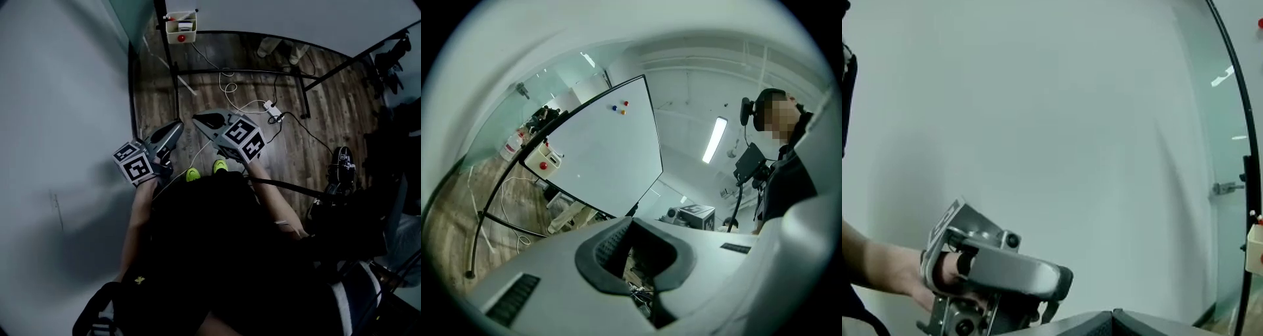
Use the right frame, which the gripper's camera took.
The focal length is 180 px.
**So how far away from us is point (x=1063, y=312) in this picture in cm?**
53.7 cm

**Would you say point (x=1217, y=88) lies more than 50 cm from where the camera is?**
Yes

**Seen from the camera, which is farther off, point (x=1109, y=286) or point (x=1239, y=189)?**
Point (x=1239, y=189)

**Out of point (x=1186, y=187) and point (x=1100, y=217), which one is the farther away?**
Point (x=1186, y=187)

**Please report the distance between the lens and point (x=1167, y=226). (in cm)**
70.0 cm

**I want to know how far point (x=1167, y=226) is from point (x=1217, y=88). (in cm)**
94.1 cm

